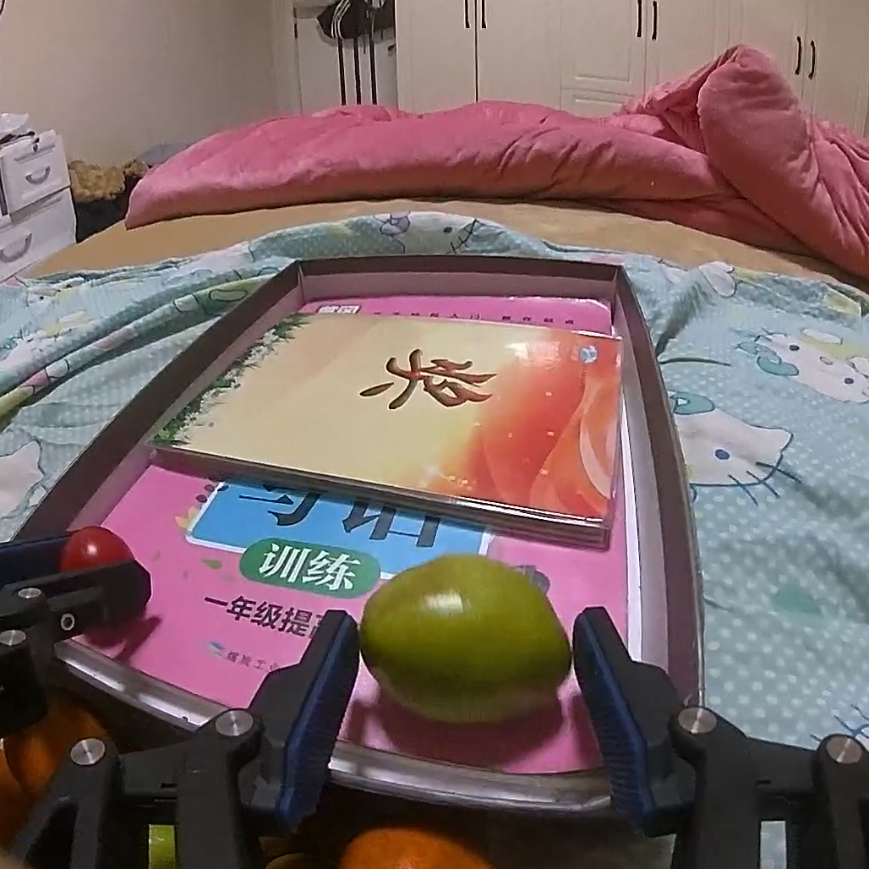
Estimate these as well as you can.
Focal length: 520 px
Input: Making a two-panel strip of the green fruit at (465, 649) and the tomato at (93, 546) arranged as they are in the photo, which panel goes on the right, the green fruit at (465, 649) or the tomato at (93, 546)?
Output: the green fruit
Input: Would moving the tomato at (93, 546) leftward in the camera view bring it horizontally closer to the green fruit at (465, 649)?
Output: no
